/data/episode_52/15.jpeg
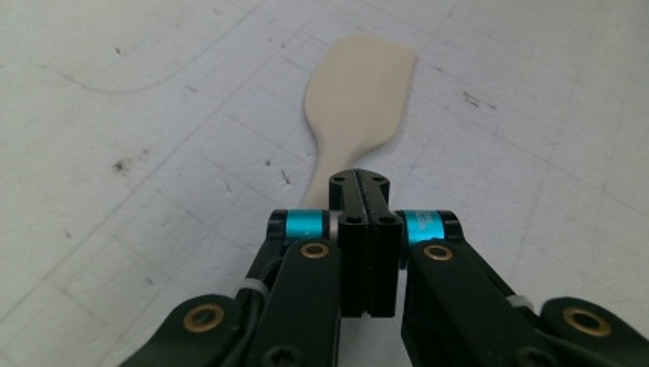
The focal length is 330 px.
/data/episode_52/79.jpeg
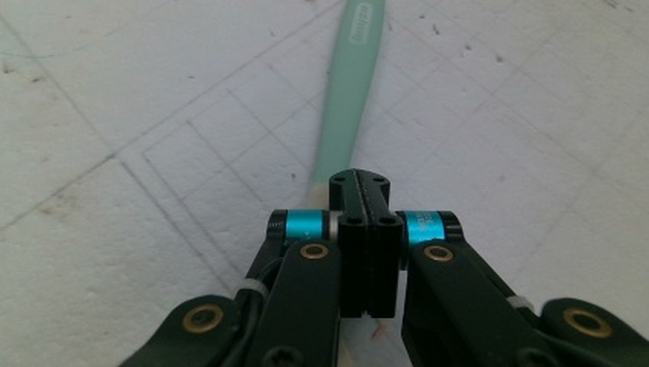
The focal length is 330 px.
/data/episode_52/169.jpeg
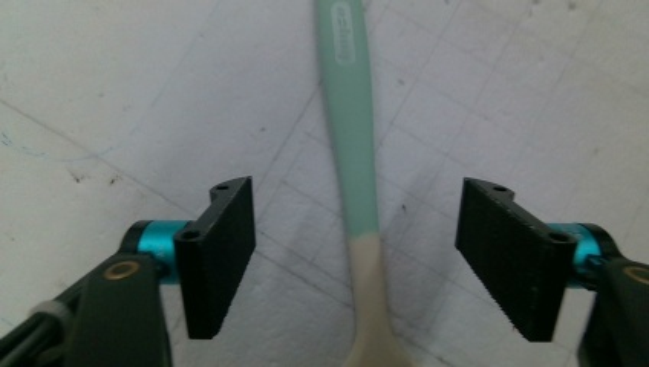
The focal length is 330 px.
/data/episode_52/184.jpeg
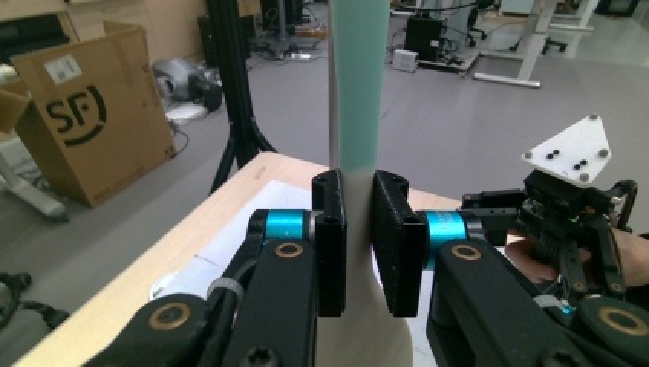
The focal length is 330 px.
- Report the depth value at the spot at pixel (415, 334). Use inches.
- 14.6 in
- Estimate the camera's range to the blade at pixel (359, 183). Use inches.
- 3.9 in
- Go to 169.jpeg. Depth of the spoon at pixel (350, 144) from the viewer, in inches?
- 4.8 in
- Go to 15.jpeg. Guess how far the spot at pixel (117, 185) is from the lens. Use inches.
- 4.6 in
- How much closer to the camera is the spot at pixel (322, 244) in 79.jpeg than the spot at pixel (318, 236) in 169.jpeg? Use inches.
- 1.9 in
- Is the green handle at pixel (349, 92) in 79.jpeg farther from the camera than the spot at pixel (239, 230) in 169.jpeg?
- yes
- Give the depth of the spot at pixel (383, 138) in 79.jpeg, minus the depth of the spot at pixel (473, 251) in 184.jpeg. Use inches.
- 2.2 in
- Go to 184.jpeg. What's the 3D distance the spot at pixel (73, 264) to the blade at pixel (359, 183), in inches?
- 60.6 in
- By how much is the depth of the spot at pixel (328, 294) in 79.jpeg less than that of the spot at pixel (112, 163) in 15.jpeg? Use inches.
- 2.4 in
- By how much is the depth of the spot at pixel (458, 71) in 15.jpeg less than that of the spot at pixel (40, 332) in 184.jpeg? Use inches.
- 34.6 in
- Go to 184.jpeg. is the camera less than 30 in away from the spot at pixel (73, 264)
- no
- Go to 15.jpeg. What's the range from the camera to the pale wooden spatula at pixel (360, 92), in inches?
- 5.7 in
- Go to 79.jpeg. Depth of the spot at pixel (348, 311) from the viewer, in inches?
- 3.2 in
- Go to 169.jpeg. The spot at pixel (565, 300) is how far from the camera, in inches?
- 4.5 in
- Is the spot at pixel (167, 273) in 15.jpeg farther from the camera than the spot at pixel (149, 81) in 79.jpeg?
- no
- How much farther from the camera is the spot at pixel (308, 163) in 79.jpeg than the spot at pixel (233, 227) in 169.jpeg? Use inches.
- 1.6 in
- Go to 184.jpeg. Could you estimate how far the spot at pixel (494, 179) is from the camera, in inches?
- 66.0 in
